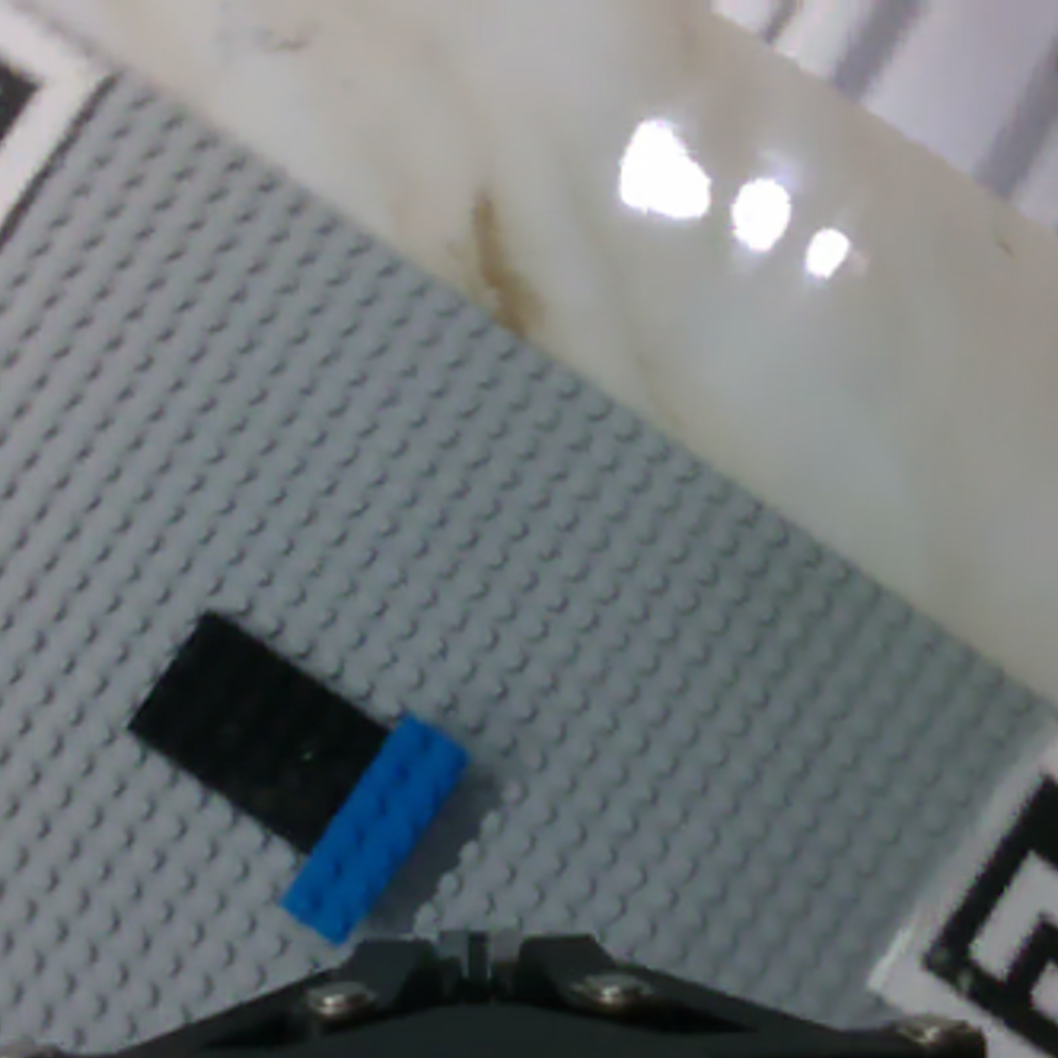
| longest side of the blue brick @ <377, 826> | 4.9 centimeters |
| the blue brick @ <377, 826> depth estimate | 30.5 centimeters |
| required jaw opening for the blue brick @ <377, 826> | 1.7 centimeters |
| the black brick @ <250, 731> camera depth | 30.9 centimeters |
